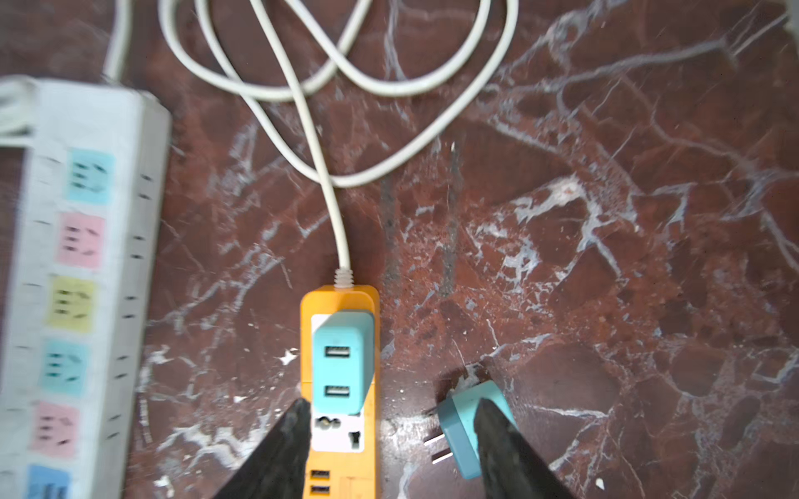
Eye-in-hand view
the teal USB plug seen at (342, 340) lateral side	left
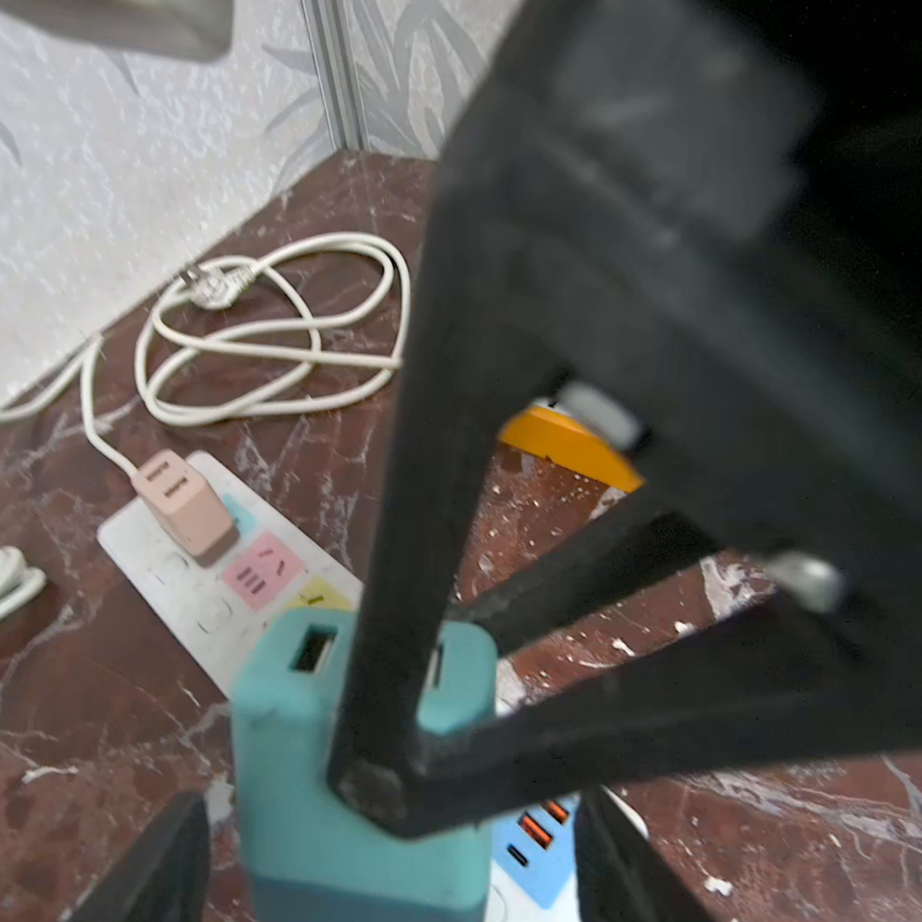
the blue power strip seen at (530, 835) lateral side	right
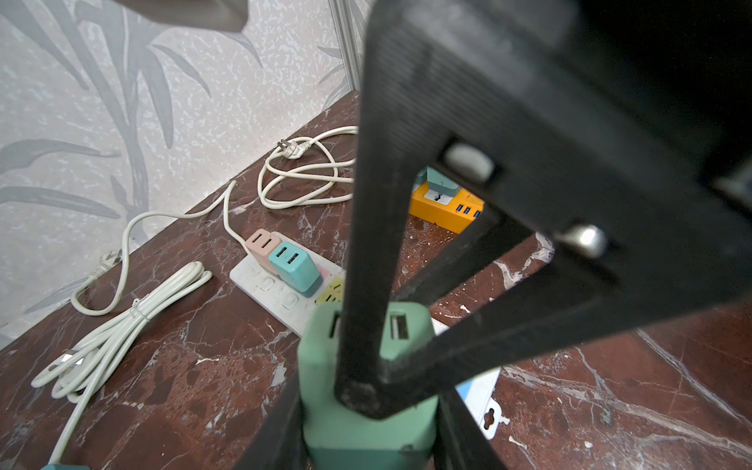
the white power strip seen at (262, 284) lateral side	left
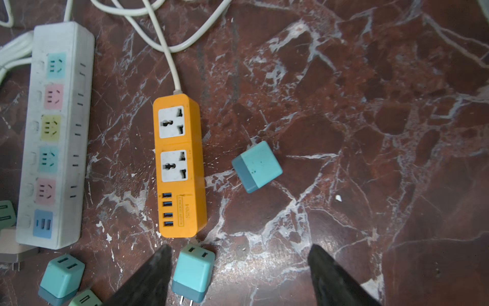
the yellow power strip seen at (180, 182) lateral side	left
